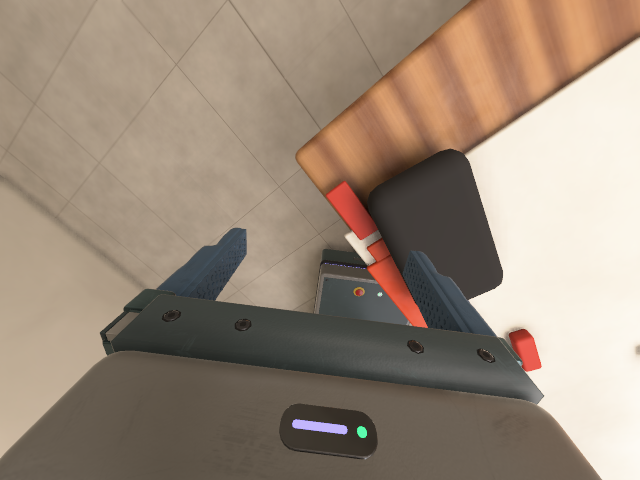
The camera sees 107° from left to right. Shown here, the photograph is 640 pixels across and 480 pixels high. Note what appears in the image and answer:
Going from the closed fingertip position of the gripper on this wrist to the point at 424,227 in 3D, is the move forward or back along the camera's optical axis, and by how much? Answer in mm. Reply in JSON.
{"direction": "forward", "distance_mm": 128}

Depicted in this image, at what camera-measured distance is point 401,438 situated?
46 millimetres

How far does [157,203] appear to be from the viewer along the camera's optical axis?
1167 millimetres

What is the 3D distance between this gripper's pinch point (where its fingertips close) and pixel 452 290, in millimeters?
79

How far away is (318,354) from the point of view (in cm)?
6.2

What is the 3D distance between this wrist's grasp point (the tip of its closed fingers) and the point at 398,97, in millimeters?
245

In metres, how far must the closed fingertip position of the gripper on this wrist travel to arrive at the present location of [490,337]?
0.10

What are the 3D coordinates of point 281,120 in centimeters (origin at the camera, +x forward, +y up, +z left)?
(98.1, 49.8, 16.0)

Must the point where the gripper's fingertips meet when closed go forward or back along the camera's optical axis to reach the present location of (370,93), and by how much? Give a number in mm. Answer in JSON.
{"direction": "forward", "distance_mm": 131}

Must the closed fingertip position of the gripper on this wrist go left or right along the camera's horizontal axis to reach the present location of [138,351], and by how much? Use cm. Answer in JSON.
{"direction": "left", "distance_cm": 5.0}

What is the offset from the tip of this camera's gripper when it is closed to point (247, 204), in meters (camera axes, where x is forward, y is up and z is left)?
(0.981, 0.181, 0.357)

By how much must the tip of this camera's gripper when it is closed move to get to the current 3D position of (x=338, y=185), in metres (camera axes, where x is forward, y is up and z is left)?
(0.163, 0.084, -0.021)

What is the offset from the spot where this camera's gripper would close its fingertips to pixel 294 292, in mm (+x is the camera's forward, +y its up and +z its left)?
(1194, -294, 152)

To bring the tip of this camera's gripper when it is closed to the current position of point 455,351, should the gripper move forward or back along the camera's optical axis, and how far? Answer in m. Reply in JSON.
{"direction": "back", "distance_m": 0.095}

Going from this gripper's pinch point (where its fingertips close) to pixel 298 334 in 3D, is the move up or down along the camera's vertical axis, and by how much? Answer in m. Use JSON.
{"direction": "down", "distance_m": 0.019}

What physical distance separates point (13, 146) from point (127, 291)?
0.82m

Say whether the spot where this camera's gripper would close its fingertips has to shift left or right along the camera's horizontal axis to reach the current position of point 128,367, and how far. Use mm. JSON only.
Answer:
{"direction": "left", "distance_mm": 47}

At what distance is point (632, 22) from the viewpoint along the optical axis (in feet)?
0.83

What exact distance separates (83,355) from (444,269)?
1471 mm

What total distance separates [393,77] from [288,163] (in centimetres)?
81.5
